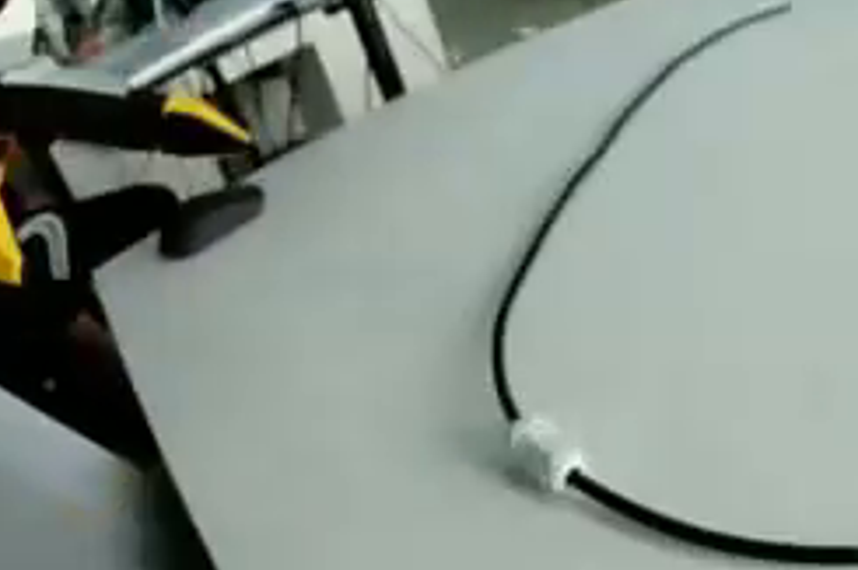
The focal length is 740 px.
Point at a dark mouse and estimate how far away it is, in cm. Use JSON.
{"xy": [208, 218], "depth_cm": 57.5}
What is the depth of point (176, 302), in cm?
52.2
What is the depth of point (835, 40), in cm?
57.8
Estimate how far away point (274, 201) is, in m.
0.62
